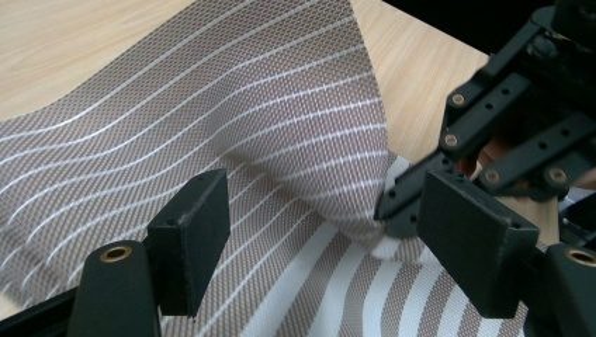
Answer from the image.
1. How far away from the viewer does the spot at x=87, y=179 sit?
Roughly 17.6 centimeters from the viewpoint.
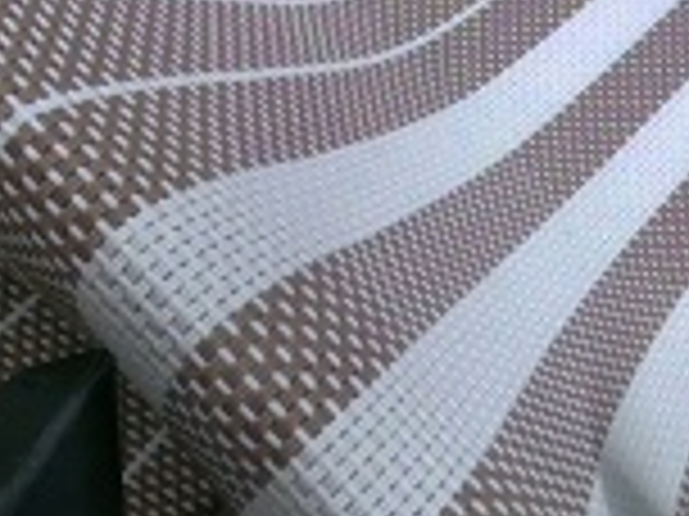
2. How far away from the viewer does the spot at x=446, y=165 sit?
Roughly 16.3 centimeters from the viewpoint.
